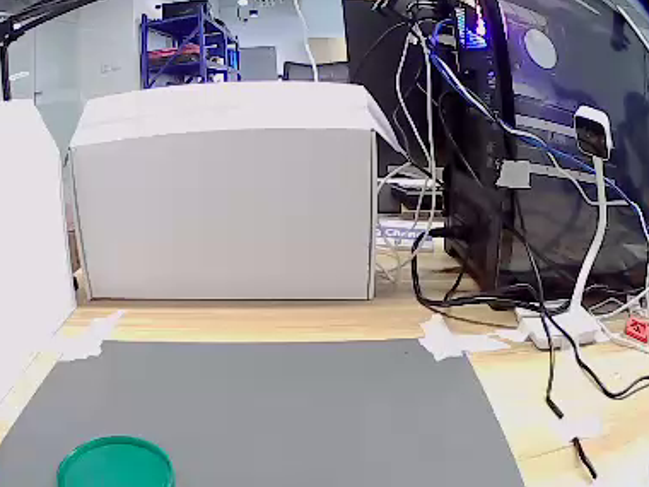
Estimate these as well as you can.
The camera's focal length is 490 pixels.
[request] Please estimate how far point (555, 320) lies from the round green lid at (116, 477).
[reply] 17.1 in
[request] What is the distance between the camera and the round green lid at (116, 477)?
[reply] 10.3 in
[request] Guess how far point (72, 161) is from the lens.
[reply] 18.9 in
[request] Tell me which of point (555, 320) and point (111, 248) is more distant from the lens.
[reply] point (111, 248)
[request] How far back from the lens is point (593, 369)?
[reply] 14.7 in
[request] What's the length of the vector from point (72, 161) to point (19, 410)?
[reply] 11.4 in
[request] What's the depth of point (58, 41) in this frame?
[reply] 131.5 in
